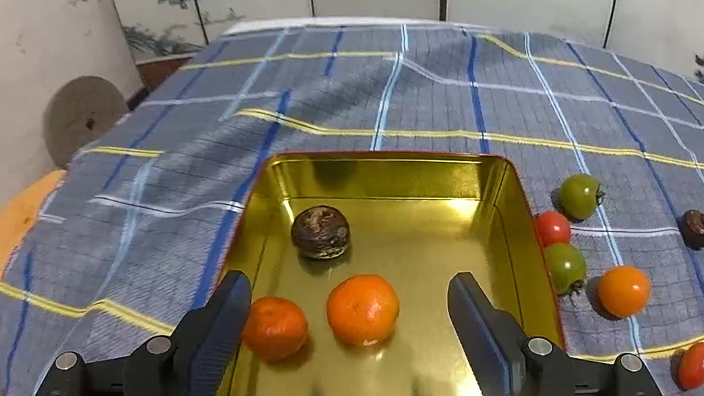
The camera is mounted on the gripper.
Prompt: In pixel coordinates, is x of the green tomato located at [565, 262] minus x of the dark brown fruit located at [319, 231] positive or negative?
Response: positive

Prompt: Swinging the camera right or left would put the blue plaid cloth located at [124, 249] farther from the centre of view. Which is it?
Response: right

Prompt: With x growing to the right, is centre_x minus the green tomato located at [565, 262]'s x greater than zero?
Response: no

